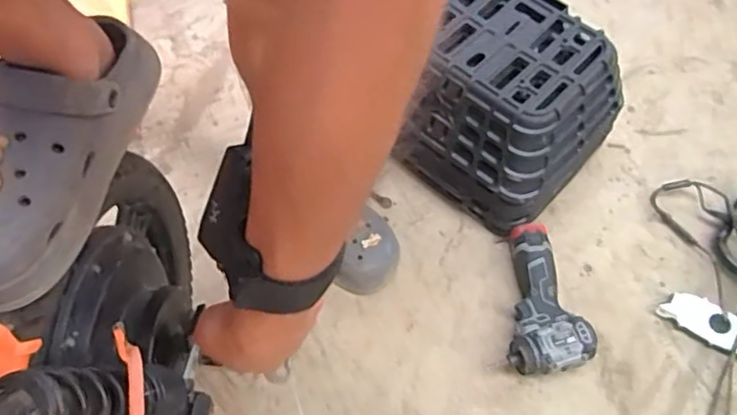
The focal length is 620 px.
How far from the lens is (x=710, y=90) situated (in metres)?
1.022

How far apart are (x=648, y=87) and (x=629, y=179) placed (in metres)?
0.198

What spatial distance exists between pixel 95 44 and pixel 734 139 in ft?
3.016

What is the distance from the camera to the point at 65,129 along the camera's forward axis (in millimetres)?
446

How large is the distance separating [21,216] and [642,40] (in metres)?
1.023

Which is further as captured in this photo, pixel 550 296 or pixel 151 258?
pixel 550 296

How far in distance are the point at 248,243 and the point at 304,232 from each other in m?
0.050

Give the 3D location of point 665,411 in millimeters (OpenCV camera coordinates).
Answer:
(378, 260, 771)

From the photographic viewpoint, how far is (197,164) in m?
0.949

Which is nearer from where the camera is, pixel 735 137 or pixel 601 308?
pixel 601 308

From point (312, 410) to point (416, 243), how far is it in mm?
284

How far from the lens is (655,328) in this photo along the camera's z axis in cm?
82.2

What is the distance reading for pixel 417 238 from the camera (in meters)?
0.911

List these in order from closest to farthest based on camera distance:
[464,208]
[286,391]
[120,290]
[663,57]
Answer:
1. [120,290]
2. [286,391]
3. [464,208]
4. [663,57]

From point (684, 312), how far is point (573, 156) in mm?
257

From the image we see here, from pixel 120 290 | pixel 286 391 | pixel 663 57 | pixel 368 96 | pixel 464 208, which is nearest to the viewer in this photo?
pixel 368 96

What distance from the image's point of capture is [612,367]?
2.607 ft

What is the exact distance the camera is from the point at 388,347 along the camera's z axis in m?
0.816

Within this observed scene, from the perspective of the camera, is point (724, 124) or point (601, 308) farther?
point (724, 124)

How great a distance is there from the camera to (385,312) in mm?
846

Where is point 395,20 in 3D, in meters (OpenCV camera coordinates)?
(0.009, -0.064, 0.214)

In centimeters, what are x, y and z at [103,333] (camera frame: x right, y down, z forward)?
(-22.7, 10.8, 52.9)

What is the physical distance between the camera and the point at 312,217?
0.878 feet
